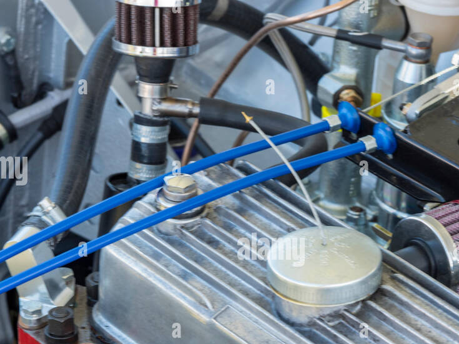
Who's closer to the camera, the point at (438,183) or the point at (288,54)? the point at (438,183)
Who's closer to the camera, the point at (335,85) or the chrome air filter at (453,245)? the chrome air filter at (453,245)
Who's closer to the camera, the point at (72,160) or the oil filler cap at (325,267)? the oil filler cap at (325,267)
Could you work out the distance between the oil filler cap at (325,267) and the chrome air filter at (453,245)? roughly 3.8 in
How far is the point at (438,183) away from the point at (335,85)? roughly 8.3 in
